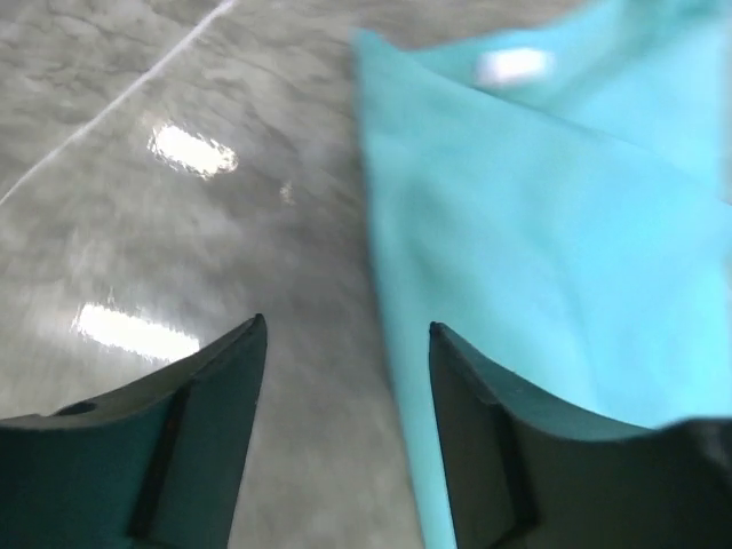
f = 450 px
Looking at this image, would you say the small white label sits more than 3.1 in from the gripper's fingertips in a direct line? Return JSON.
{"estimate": true}
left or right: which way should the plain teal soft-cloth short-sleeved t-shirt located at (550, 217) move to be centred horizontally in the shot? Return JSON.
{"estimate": "left"}
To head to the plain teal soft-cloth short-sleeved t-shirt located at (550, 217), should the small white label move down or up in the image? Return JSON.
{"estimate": "down"}
